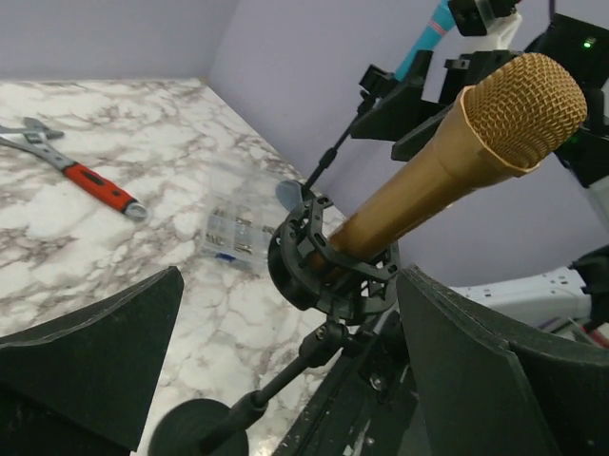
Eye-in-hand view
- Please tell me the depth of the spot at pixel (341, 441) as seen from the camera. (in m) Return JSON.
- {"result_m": 0.509}
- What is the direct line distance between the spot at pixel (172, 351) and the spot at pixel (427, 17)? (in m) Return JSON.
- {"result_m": 0.758}
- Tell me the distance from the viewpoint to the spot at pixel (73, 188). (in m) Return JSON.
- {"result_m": 0.545}
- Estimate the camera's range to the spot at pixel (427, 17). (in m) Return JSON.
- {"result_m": 0.735}
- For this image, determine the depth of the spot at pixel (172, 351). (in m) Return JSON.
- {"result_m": 0.466}
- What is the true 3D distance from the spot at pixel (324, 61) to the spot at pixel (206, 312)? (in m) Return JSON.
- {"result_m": 0.635}
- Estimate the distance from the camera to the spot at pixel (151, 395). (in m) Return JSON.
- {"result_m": 0.120}
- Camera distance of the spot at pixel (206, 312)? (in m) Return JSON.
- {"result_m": 0.529}
